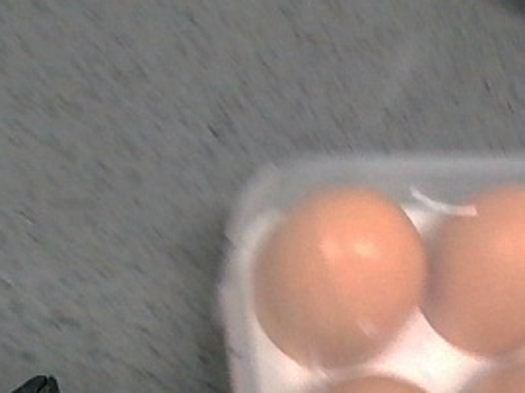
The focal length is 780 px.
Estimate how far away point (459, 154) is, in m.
0.276
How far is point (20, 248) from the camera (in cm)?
21.4
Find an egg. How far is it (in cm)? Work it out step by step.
Position in the image: (341, 277)
Edges: (279, 347), (398, 204)
Size in pixels = sqrt((398 - 279)^2 + (347 - 204)^2) = 186 px
Actual size ≈ 4.4 cm
Depth = focal length * actual size / size in pixels = 780 * 4.4 / 186 = 18.5 cm
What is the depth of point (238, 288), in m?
0.189
